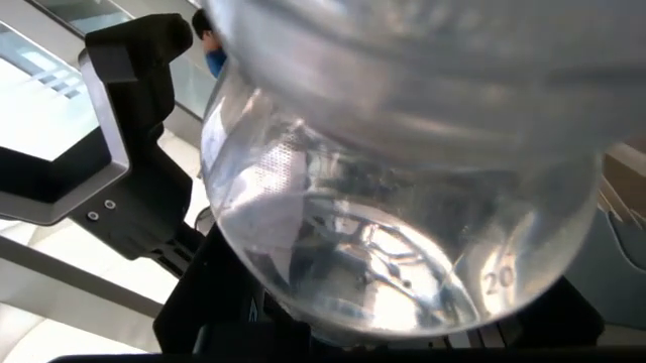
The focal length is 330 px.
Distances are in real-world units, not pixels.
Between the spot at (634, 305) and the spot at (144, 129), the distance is 127.8 centimeters.
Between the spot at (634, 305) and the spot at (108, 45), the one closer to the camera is the spot at (108, 45).
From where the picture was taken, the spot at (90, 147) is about 21.9 centimeters away.
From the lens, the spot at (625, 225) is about 102.1 centimeters away.
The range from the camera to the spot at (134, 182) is 22.2 centimeters.
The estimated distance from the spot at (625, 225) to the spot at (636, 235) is 3.9 centimeters.
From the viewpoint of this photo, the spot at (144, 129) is 21.4 centimeters away.
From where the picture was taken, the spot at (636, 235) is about 99.6 centimeters away.
